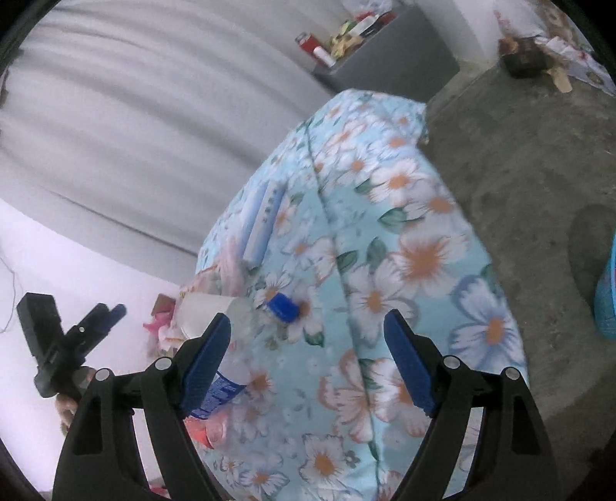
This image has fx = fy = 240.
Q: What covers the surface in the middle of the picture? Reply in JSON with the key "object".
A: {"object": "floral tablecloth"}
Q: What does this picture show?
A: A black two-fingered gripper is held over a table with a light blue floral covering, with assorted items along its left side and a grey floor to the right.
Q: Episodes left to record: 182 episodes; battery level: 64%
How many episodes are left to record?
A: 182 episodes
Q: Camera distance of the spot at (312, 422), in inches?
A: 6.4 inches.
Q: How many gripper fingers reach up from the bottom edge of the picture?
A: Two
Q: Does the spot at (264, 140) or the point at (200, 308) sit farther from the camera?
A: The spot at (264, 140).
